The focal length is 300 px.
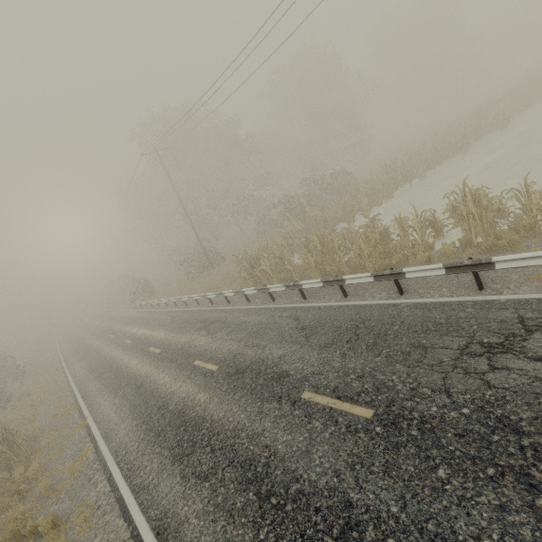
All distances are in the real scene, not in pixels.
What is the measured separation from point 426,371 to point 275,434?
317 cm

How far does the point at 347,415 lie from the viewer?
5.71 m

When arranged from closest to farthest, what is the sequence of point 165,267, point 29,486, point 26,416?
1. point 29,486
2. point 26,416
3. point 165,267

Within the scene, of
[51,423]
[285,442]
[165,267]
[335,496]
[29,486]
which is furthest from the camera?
[165,267]

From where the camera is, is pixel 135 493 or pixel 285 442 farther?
pixel 135 493

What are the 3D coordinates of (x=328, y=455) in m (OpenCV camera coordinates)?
(0.95, 3.06, 5.21)

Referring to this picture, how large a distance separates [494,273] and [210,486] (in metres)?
8.01

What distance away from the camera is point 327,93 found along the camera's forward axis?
113 feet

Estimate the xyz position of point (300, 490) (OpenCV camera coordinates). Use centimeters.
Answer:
(47, 344, 494)

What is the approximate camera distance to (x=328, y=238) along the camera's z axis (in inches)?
493

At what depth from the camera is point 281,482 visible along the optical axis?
206 inches

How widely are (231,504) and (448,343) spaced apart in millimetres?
4945

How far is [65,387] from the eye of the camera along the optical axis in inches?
739

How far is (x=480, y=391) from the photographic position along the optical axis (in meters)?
4.82

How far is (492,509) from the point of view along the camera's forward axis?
3558 millimetres

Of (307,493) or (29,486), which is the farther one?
(29,486)

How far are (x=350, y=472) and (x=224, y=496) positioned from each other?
2.42 meters

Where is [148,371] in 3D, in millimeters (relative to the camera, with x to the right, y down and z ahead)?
(-5234, 4259, 13060)

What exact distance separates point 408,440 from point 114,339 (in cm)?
2280

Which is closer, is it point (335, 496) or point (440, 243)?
point (335, 496)

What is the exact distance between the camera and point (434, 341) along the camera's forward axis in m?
6.28
